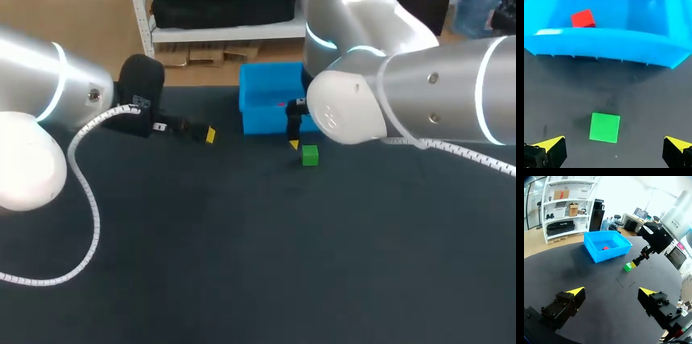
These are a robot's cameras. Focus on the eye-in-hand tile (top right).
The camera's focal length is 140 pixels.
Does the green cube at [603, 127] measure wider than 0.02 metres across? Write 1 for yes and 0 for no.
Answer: 1
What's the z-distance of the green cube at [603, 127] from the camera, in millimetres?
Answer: From the lens, the green cube at [603, 127] is about 139 millimetres away.
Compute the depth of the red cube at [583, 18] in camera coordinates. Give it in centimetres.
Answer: The distance from the camera to the red cube at [583, 18] is 15.8 centimetres.
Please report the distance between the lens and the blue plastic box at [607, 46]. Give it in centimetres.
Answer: Relative to the camera, the blue plastic box at [607, 46] sits at a depth of 14.0 centimetres.
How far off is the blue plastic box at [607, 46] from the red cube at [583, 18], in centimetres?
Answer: As the crow flies, the red cube at [583, 18] to the blue plastic box at [607, 46] is 6.5 centimetres.
